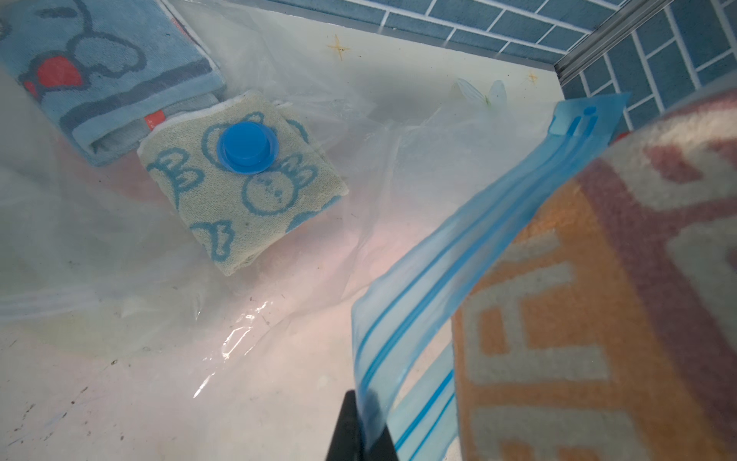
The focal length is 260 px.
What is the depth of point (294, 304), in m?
0.250
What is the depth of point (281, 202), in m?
0.239
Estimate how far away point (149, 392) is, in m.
0.202
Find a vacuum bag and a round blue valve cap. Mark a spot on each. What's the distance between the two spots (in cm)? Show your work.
Vacuum bag: at (279, 279), depth: about 24.9 cm
Round blue valve cap: at (247, 148), depth: about 23.0 cm
Offset across the image: about 11.5 cm
Depth offset = 24.9 - 23.0 = 1.9 cm
Total distance = sqrt(offset across the image^2 + depth offset^2) = sqrt(11.5^2 + 1.9^2) = 11.7 cm
